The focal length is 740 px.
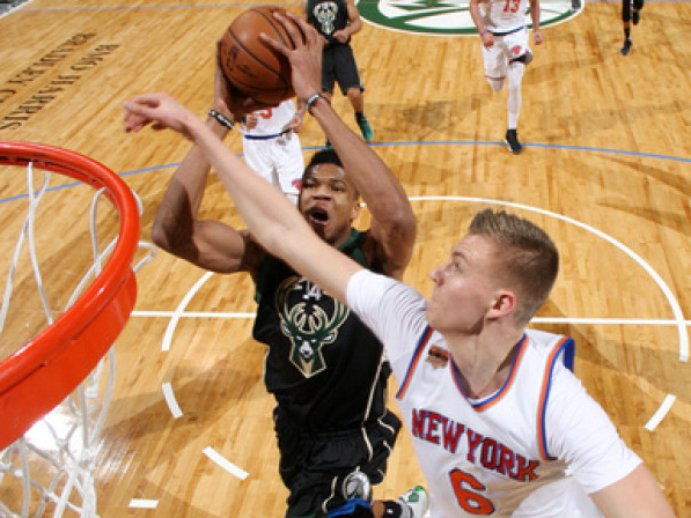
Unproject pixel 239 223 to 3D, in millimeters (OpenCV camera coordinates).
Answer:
(-954, -316, 6594)

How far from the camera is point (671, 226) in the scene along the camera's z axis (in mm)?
6333

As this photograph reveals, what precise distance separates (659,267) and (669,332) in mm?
811

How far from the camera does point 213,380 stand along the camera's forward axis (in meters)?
4.95

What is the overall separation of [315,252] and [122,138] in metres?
6.72

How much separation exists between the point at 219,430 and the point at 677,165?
5.24 metres

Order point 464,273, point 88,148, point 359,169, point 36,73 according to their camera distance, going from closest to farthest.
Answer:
point 464,273 < point 359,169 < point 88,148 < point 36,73

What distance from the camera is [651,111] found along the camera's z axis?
27.6ft

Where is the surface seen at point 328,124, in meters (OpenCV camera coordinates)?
(-0.06, -0.46, 2.49)

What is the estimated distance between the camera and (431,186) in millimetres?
7101

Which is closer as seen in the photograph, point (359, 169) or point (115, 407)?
point (359, 169)

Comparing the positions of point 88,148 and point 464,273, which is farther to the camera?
point 88,148

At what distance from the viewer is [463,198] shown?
6869 mm

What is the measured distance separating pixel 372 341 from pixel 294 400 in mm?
420

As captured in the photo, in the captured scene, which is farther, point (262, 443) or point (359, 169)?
point (262, 443)

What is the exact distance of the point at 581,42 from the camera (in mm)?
10451

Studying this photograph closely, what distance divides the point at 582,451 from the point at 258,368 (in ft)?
11.3

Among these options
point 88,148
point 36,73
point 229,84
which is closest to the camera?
point 229,84

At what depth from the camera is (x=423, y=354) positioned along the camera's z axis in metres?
2.18

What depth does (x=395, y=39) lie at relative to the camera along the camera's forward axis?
10.9 metres

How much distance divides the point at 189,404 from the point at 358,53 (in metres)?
7.01

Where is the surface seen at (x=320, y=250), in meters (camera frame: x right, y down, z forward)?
(-0.08, -0.03, 2.28)

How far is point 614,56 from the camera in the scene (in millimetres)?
9954
